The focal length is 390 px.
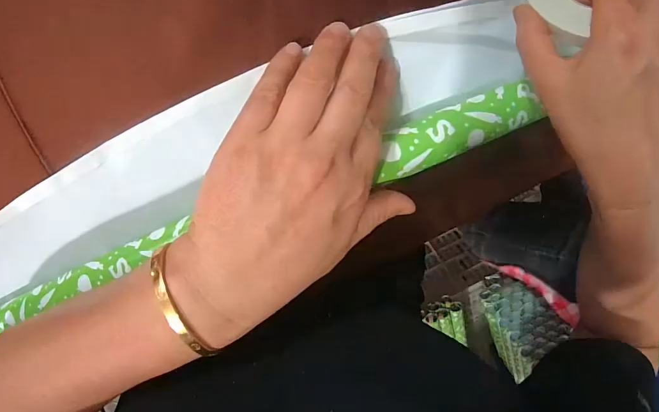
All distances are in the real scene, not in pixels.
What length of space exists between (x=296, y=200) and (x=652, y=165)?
174mm

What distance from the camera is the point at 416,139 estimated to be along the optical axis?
0.215 meters

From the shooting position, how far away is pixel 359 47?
0.614 feet

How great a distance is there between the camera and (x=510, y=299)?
2.749 ft

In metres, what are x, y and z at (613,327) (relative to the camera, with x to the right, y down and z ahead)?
(0.215, 0.095, 0.230)

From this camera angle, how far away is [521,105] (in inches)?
8.47

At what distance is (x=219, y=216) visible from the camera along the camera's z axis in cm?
16.5

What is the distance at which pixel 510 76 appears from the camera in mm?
226

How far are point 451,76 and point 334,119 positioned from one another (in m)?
0.098

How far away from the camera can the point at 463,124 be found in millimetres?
215

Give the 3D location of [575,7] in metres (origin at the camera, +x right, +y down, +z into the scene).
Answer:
(0.139, -0.111, 0.168)

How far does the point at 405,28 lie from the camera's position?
202 millimetres

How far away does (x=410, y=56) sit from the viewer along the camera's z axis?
0.701 feet

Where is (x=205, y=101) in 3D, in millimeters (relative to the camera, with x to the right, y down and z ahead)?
(-67, -56, 198)
